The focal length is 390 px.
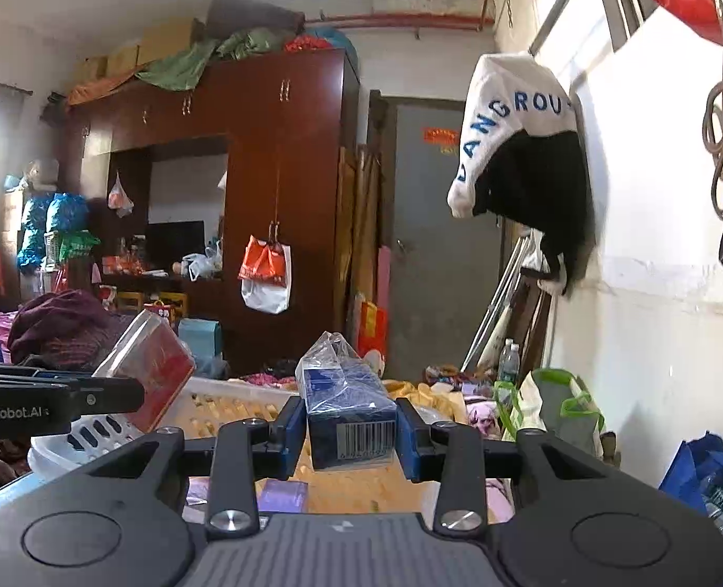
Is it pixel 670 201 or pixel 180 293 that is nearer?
pixel 670 201

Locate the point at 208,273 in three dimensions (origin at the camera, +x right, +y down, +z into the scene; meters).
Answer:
(-1.065, -0.145, 2.587)

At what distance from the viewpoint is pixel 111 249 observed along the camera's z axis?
2754 mm

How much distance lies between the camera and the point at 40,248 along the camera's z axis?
7.821 ft

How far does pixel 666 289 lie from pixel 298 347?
7.044ft

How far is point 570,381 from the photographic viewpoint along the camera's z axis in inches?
31.02

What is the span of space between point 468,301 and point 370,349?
2.464 ft

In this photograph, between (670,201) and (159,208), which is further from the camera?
(159,208)

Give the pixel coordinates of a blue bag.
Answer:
[721, 493]

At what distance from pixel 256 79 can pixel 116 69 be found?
1528mm

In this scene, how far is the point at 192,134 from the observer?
2.457 metres

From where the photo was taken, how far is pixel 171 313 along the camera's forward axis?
2.441m

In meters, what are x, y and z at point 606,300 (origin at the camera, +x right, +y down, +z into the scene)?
(0.704, 0.012, 0.969)

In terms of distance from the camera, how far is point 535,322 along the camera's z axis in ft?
4.807

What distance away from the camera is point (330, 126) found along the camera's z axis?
232.4 cm

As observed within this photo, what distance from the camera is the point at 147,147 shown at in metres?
2.585

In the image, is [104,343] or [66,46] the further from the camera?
[66,46]

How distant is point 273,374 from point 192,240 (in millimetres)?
1281
